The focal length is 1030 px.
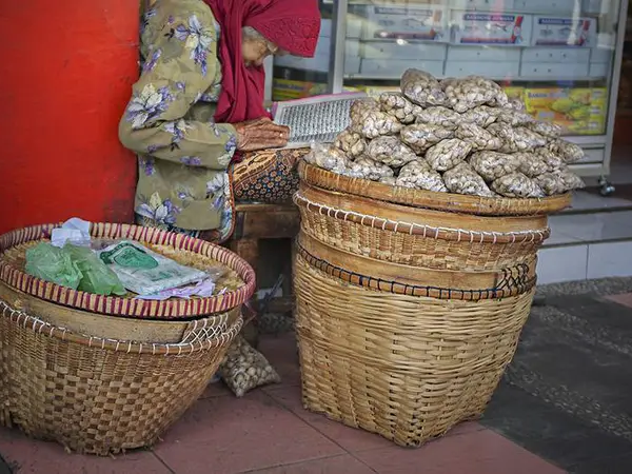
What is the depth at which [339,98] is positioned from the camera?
13.3ft

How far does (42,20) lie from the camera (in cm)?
338

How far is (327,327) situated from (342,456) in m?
0.40

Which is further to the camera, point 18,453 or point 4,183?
point 4,183

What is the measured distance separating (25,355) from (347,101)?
1.75 metres

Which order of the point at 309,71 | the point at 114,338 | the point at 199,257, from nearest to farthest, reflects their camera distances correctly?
the point at 114,338 → the point at 199,257 → the point at 309,71

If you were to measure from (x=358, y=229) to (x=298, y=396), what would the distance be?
2.57ft

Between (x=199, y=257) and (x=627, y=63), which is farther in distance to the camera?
(x=627, y=63)

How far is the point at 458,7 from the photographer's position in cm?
590

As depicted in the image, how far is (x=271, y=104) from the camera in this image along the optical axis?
4.48 metres

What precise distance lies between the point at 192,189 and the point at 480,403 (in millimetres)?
1199

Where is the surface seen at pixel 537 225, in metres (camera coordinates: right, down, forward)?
(0.68, -0.03, 3.11)

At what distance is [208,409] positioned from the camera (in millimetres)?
3359

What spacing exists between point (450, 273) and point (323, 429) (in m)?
0.69

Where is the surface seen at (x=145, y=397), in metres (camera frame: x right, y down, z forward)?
(-0.47, 0.44, 2.86)

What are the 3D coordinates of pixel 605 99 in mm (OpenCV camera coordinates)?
(1902, -905, 6692)

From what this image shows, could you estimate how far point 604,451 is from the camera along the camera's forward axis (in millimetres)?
3255

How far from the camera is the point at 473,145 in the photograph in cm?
308

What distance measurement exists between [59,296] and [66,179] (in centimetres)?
94

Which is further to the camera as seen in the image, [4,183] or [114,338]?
[4,183]

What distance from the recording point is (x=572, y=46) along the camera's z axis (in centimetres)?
648

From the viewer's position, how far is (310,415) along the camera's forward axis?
3382 mm

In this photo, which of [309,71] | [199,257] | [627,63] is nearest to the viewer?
[199,257]
